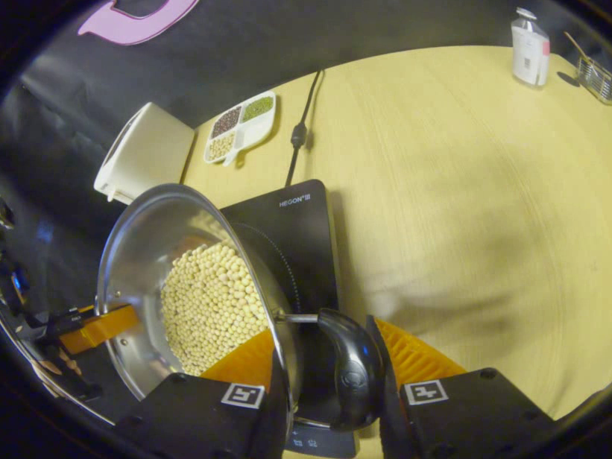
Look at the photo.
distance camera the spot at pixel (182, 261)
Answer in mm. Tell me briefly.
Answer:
254 mm, roughly.
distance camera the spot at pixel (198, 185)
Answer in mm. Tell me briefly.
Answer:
402 mm, roughly.
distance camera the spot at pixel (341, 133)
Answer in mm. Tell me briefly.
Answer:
302 mm, roughly.
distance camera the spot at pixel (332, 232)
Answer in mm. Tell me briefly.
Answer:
203 mm, roughly.
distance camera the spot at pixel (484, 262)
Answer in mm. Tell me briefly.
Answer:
177 mm, roughly.
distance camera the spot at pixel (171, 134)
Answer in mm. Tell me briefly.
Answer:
410 mm, roughly.
